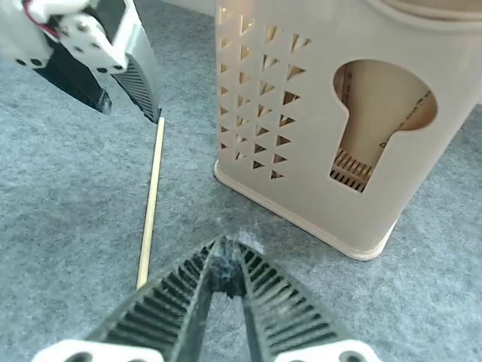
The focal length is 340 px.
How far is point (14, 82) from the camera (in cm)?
34.0
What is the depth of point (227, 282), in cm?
11.5
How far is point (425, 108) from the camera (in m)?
0.153
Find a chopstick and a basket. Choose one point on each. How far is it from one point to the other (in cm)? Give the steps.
Chopstick: at (151, 204), depth: about 24.9 cm
Basket: at (301, 143), depth: about 20.4 cm
Offset in the image plane: about 11.1 cm
Depth offset = 24.9 - 20.4 = 4.5 cm
Straight-line distance = sqrt(offset in the image plane^2 + depth offset^2) = sqrt(11.1^2 + 4.5^2) = 12.0 cm
